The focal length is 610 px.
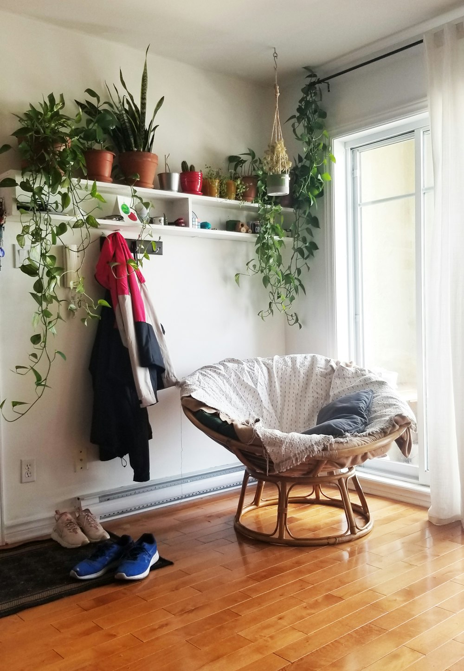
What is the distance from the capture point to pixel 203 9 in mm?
3045

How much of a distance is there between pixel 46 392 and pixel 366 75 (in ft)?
8.55

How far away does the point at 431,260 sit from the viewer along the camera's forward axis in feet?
10.4

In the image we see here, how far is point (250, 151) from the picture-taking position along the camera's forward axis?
12.9 feet

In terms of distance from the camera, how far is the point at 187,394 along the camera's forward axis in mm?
2967

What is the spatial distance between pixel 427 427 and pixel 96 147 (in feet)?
7.98

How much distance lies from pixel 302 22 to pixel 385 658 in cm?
299

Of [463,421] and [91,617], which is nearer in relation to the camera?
[91,617]

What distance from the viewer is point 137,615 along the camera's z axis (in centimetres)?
220

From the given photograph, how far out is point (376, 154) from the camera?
12.4 ft

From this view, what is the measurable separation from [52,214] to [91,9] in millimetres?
1048

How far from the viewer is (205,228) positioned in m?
3.57

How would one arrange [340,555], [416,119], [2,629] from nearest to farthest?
[2,629]
[340,555]
[416,119]

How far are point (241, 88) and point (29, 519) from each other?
2941 mm

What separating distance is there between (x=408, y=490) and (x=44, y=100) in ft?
9.53

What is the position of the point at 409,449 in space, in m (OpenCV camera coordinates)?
(0.87, 0.56, 2.98)

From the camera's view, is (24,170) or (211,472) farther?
(211,472)

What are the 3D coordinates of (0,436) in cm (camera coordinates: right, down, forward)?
(-113, 50, 296)

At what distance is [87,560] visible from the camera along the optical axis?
8.38ft

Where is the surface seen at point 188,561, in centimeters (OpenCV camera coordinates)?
(-19, 101, 270)

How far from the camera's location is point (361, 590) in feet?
7.72

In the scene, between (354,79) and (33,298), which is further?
(354,79)

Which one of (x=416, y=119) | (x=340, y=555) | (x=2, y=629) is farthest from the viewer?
(x=416, y=119)
